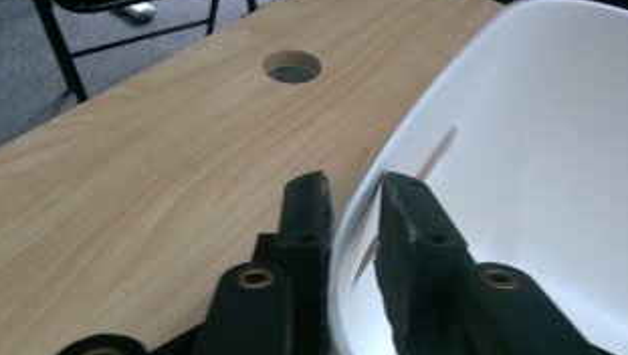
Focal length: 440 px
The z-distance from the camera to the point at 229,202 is 10.9 inches.
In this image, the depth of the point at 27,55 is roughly 53.4 inches.
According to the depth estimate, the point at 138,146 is 12.0 inches from the camera.
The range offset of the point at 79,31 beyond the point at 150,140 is 44.5 inches.
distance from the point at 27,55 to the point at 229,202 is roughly 55.9 inches
